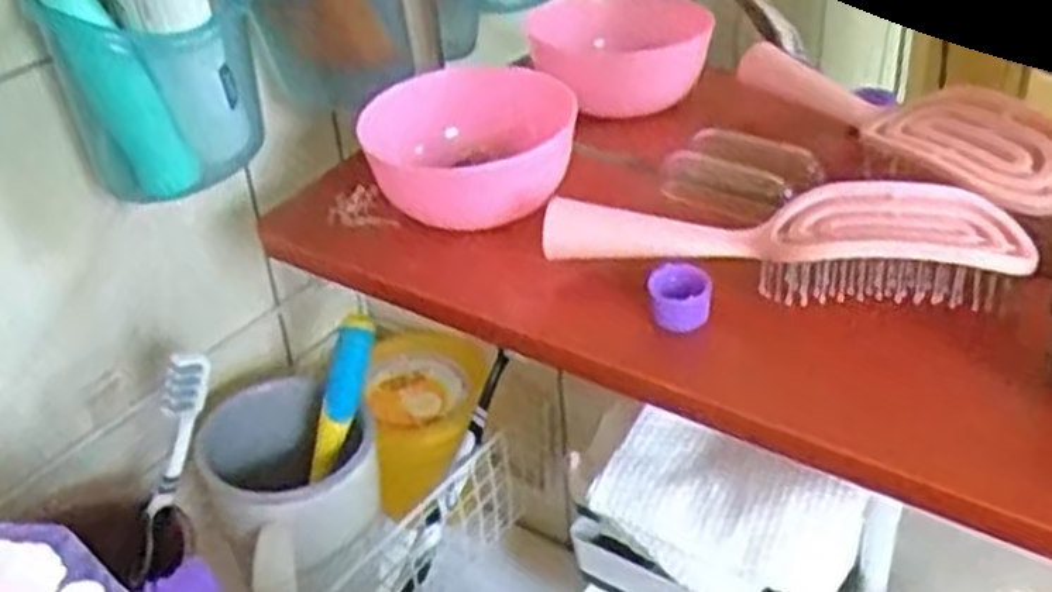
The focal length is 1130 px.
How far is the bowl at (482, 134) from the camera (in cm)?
46.7
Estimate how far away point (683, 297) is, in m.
0.381
